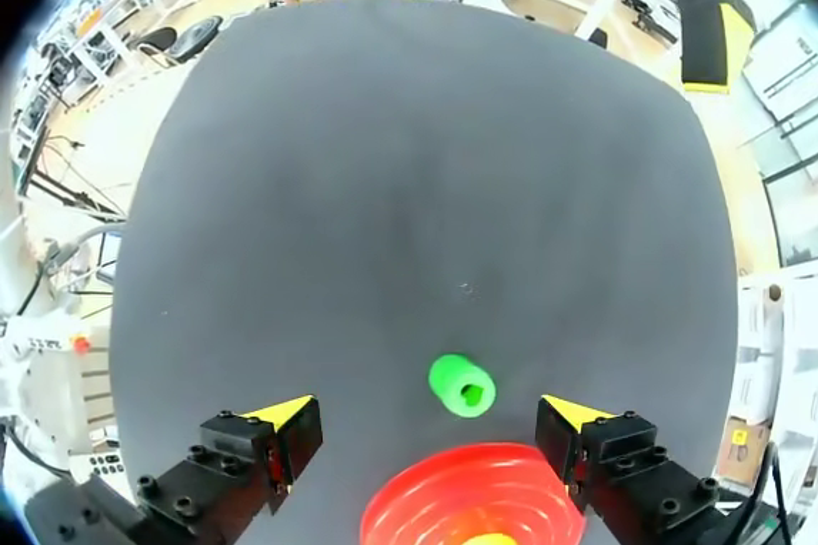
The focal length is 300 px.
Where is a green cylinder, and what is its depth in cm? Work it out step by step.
Location: (464, 387)
Edge pixels: (446, 407), (475, 366)
Apparent size = √((475 - 446)² + (407 - 366)²) = 50 px
True size ≈ 2.3 cm
Depth = focal length · true size / apparent size = 300 · 2.3 / 50 = 13.8 cm
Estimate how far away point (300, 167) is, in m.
0.183
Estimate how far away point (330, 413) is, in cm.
17.1
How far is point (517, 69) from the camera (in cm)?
21.5
